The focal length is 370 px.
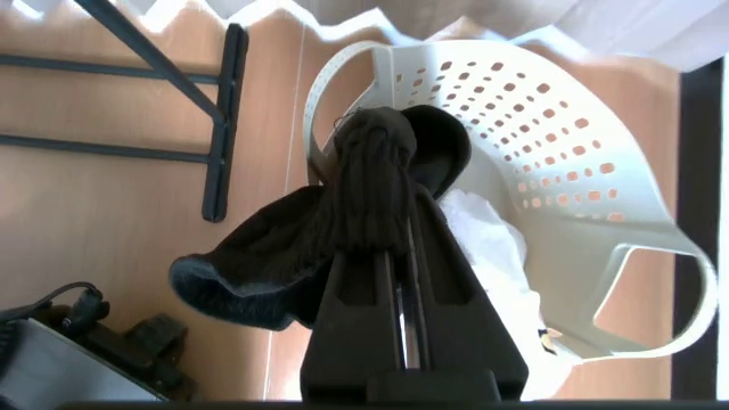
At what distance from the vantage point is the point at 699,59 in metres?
0.722

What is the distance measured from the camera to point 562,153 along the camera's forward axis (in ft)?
1.825

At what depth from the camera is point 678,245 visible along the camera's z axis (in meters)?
0.400

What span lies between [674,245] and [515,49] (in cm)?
28.8

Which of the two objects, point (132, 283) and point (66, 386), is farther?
point (132, 283)

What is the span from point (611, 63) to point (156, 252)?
103.6cm

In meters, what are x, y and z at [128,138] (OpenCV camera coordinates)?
(-0.485, -0.145, 0.756)

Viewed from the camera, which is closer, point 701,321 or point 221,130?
point 701,321

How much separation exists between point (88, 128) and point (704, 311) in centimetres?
102.1

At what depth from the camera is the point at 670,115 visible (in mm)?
782

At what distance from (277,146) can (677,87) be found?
86.0 cm

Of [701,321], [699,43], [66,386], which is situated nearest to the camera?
[701,321]

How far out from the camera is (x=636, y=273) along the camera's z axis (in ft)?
2.537

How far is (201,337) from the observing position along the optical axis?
28.89 inches

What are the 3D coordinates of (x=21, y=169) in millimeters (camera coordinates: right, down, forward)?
(-697, -81, 744)

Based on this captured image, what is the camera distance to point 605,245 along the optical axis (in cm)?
49.2

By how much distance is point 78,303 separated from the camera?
20.50 inches

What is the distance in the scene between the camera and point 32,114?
75.3 centimetres

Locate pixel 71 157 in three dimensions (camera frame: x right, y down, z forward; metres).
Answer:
(-0.598, -0.104, 0.748)

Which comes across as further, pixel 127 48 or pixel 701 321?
pixel 127 48

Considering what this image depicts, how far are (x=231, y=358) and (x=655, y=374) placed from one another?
867mm

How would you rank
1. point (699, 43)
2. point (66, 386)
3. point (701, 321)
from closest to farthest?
point (701, 321)
point (66, 386)
point (699, 43)

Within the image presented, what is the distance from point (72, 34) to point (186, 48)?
0.801 feet
